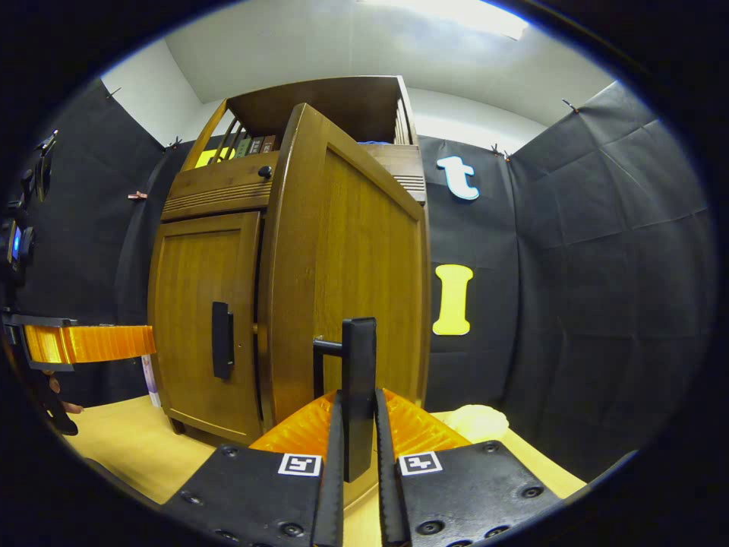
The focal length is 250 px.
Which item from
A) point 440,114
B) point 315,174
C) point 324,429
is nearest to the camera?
point 324,429

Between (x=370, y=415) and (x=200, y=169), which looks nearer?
(x=370, y=415)

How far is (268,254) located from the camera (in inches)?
5.22

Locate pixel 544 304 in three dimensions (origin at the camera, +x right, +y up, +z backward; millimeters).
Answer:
(750, -138, -801)

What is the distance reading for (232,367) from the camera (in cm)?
35.1

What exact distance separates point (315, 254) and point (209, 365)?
1.240 ft

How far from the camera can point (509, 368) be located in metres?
0.92

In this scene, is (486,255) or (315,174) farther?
(486,255)

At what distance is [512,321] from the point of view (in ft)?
3.10

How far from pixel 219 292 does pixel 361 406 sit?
36.7 cm

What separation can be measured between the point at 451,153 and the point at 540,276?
2.648 feet

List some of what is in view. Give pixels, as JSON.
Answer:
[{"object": "cabinet", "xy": [294, 267]}]

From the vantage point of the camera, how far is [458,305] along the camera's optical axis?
0.95m

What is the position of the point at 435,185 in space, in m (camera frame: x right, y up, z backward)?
(0.328, 0.457, -1.019)

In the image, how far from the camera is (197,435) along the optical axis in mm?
386

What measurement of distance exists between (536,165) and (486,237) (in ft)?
1.69

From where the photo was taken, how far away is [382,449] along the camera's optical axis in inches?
2.73

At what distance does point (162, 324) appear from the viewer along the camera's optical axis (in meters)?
0.36
